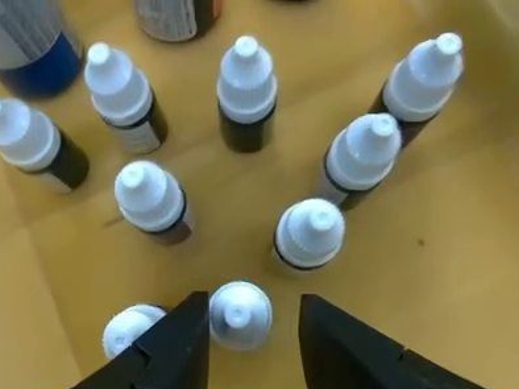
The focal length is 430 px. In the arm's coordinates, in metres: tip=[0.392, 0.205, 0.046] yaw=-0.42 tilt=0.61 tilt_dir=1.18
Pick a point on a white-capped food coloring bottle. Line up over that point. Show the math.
White-capped food coloring bottle: pixel (240, 314)
Going straight down, the gripper lands at: (262, 315)
Offset right in the image ~ -0.006 m
Offset up in the image ~ 0.001 m
Image right, in the arm's axes = (cos(yaw), sin(yaw)) = (cos(-0.42), sin(-0.42)) = (0.913, -0.408)
Image up, in the arm's axes = (-sin(yaw), cos(yaw)) = (0.408, 0.913)
Move = offset right * image right + offset up * image up = -0.006 * (0.913, -0.408) + 0.001 * (0.408, 0.913) = (-0.005, 0.003) m
New position = tip + move = (0.392, 0.205) + (-0.005, 0.003) = (0.387, 0.208) m
Length of the move = sqrt((-0.005)**2 + 0.003**2) = 0.006 m
Lined up before moving (within 0.02 m)? 0.006 < 0.02, so yes
